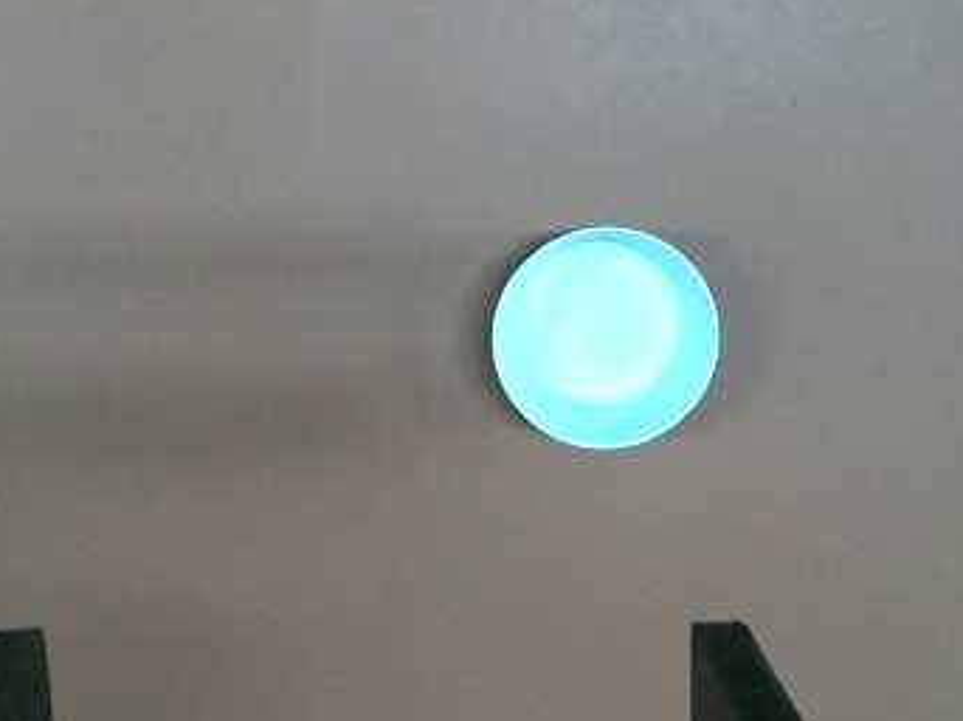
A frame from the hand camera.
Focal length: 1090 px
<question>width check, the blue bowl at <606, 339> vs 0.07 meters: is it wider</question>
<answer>Yes</answer>
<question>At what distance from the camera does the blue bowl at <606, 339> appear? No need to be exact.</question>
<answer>Around 24 inches</answer>
